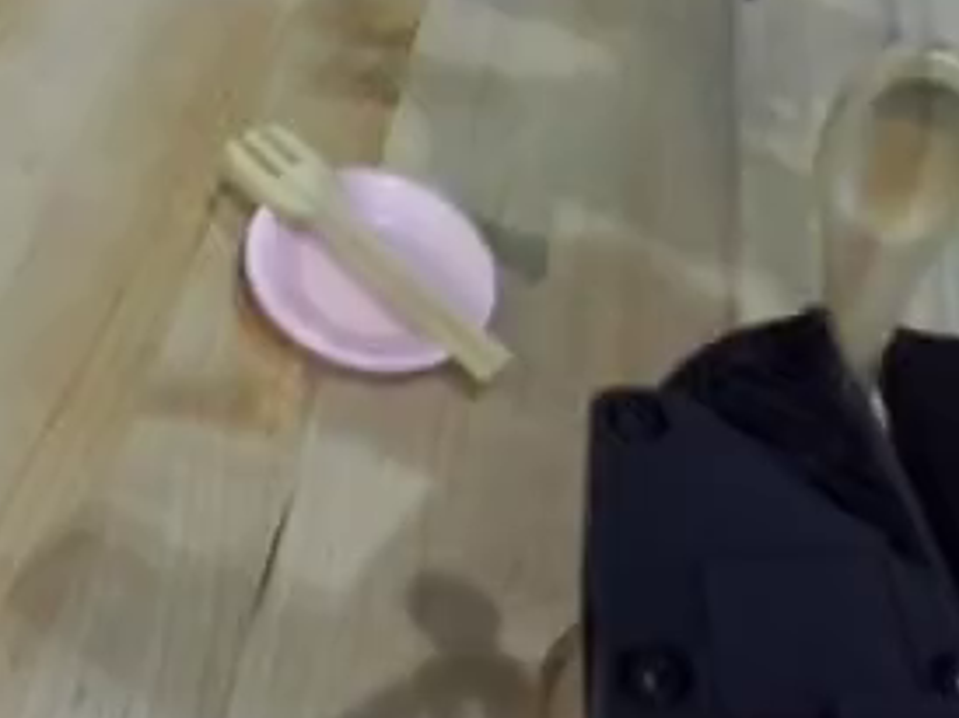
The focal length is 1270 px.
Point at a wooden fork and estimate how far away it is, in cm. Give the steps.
Location: (281, 173)
Endpoints: (239, 138), (505, 360)
Size in the image = √((505 - 239)² + (360 - 138)²) = 346 px
Real size ≈ 11.0 cm
Distance = focal length · real size / size in the image = 1270 · 11.0 / 346 = 40.4 cm
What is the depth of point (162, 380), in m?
0.36
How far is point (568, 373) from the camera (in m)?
0.41
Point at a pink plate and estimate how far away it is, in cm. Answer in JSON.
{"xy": [320, 309], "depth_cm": 38.9}
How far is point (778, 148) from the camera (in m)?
0.53
